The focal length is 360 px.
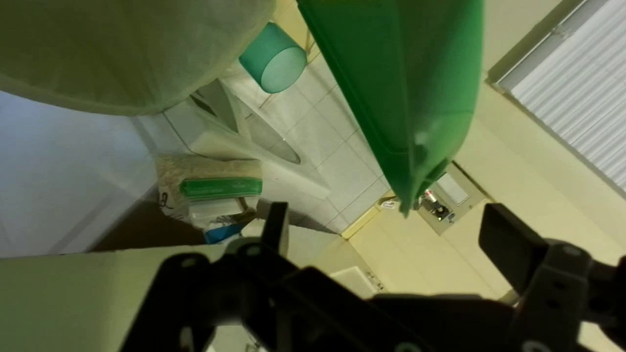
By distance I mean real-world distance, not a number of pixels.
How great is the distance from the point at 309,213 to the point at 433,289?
0.902 ft

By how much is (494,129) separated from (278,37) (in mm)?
502

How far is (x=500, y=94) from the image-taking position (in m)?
0.759

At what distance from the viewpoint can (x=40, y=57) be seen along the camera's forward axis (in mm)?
245

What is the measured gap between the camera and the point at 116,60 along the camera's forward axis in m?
0.290

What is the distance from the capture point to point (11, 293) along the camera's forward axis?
154 millimetres

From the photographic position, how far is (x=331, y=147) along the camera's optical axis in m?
0.744

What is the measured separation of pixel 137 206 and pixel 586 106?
79.1 cm

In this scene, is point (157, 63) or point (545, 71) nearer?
point (157, 63)

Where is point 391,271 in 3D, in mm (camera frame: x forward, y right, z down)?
(700, 149, 185)

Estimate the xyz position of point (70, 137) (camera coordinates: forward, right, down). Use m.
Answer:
(0.372, -0.254, -0.041)

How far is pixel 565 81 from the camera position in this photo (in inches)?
27.85

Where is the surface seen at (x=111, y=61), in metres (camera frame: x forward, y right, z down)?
(0.289, -0.164, -0.093)

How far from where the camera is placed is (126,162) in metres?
0.344

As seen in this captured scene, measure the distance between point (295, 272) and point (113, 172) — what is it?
0.315 m

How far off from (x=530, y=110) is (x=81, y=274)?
79.4cm

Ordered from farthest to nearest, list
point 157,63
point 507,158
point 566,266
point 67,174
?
point 507,158, point 67,174, point 157,63, point 566,266

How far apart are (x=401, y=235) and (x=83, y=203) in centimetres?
53.3

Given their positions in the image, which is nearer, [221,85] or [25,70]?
[25,70]

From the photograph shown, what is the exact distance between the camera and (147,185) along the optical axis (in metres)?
0.332

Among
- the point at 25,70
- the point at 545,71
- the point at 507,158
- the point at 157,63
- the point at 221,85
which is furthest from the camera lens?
the point at 545,71

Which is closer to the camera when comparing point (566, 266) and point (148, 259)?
point (566, 266)

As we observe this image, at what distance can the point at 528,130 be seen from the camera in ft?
2.393
